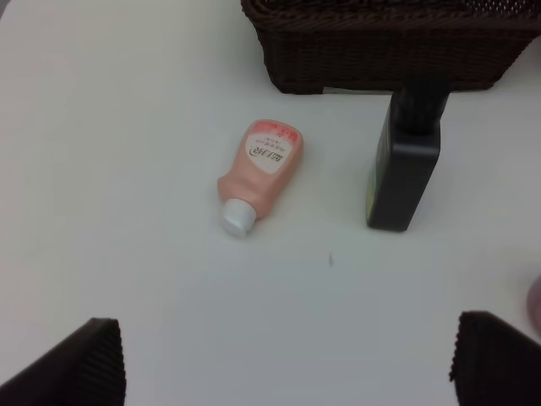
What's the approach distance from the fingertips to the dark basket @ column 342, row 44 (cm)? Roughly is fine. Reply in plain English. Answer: The remaining forward travel before the fingers are even with the dark basket is 39 centimetres.
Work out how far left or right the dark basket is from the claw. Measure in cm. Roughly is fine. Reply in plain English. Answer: Measured left/right from the fingertips, the dark basket sits 6 centimetres right.
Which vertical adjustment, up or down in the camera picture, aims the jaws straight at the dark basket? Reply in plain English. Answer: To point straight at the dark basket, the robot's hand shifts in its camera picture up.
